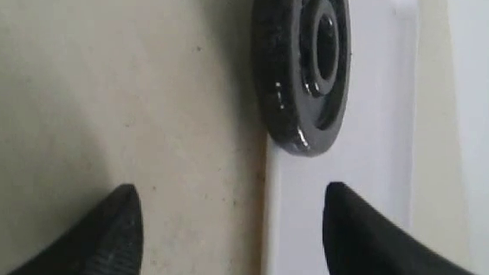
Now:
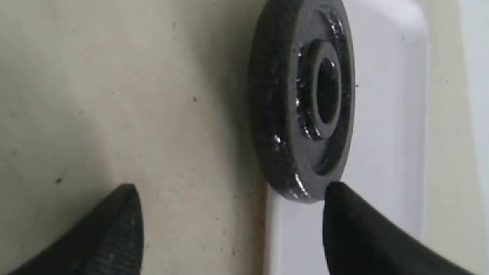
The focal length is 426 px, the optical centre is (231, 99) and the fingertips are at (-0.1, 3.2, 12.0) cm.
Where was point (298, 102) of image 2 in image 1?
[300, 54]
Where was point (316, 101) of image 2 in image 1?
[316, 56]
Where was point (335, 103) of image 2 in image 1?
[332, 61]
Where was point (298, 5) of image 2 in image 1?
out of view
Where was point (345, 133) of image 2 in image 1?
[342, 90]
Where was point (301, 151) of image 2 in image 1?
[302, 102]
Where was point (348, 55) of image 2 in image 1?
[345, 16]
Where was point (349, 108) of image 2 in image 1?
[345, 67]
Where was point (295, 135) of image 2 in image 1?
[297, 84]
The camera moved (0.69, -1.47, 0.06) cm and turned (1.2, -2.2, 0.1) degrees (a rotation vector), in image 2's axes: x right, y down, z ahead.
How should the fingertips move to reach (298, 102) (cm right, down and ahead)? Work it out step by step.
Match in image 1: (300, 54)
Lens distortion: small
Without the rotation = (300, 54) rotated by (-1.2, 2.2, -0.1) degrees = (317, 63)
Parallax in y = 63 - 102 = -39 px
Pixels from centre = 63 - 99 = -36 px
Depth = (focal length * move down - pixels from centre * move ahead) / parallax = (426 * (-1.47) - (-36) * 0.06) / (-39) = (-626.22 - (-2.16)) / (-39) = -624.06 / (-39) = 16.0 cm
Right of the camera = (x - centre x) * depth / focal length = (298 - 231) * 16.0 / 426 = 2.5 cm
Down from the camera = (y - centre y) * depth / focal length = (102 - 99) * 16.0 / 426 = 0.1 cm
From the fingertips = (right, down, depth) - fingertips = (2.5, 0.1, 16.0) - (-0.1, 3.2, 12.0) = (2.6, -3.1, 4.0) cm
Is that point where the fingertips would close? no
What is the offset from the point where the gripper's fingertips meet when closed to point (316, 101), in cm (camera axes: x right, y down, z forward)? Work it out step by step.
Match in image 1: (316, 56)
Lens distortion: small
Without the rotation = (316, 56) rotated by (-1.2, 2.2, -0.1) degrees = (333, 65)
Parallax in y = 65 - 101 = -36 px
Pixels from centre = 65 - 99 = -34 px
Depth = (focal length * move down - pixels from centre * move ahead) / parallax = (426 * (-1.47) - (-34) * 0.06) / (-36) = (-626.22 - (-2.04)) / (-36) = -624.18 / (-36) = 17.3 cm
Right of the camera = (x - centre x) * depth / focal length = (316 - 231) * 17.3 / 426 = 3.5 cm
Down from the camera = (y - centre y) * depth / focal length = (101 - 99) * 17.3 / 426 = 0.1 cm
From the fingertips = (right, down, depth) - fingertips = (3.5, 0.1, 17.3) - (-0.1, 3.2, 12.0) = (3.6, -3.1, 5.3) cm
Is that point where the fingertips would close? no
